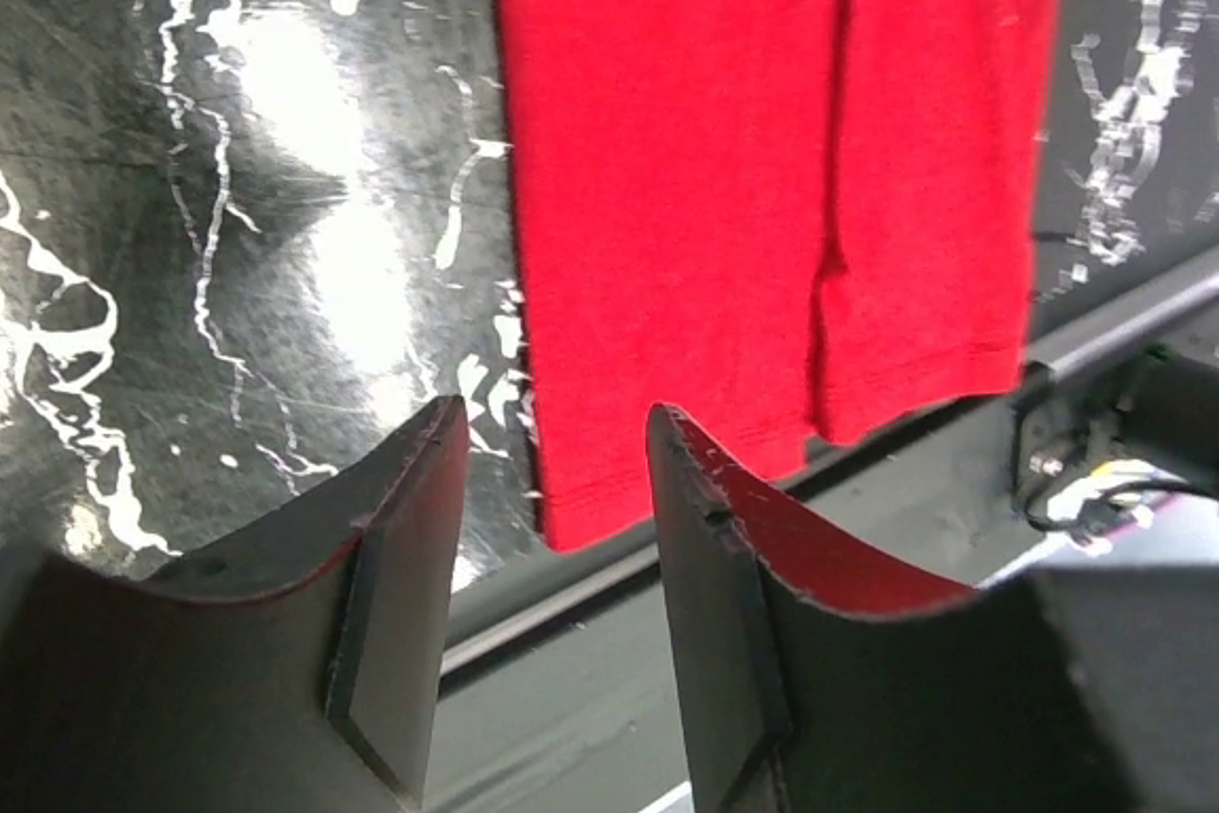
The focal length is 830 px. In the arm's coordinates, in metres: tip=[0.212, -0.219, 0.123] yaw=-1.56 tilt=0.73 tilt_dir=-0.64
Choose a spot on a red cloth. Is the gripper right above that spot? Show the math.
Red cloth: at (779, 7)
Going straight down, the gripper lands at: (376, 277)
Offset right in the picture ≈ 0.140 m
Offset up in the picture ≈ 0.080 m
Picture right, in the arm's axes = (cos(yaw), sin(yaw)) = (cos(-1.56), sin(-1.56)) = (0.011, -1.000)
Picture up, in the arm's axes = (-sin(yaw), cos(yaw)) = (1.000, 0.011)
Move = offset right × picture right + offset up × picture up = 0.140 × (0.011, -1.000) + 0.080 × (1.000, 0.011) = (0.082, -0.139) m
New position = tip + move = (0.212, -0.219) + (0.082, -0.139) = (0.294, -0.358) m
Distance to move = √(0.082² + (-0.139)²) = 0.161 m
Lined up (within 0.02 m)? 0.161 ≥ 0.02, so no
